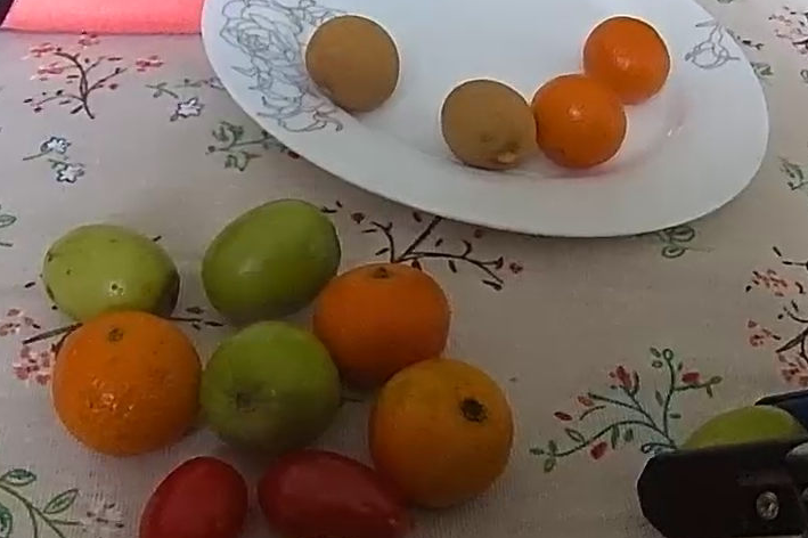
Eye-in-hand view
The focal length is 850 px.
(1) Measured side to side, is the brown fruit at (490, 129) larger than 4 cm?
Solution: nope
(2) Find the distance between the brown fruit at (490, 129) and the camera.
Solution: roughly 23.5 cm
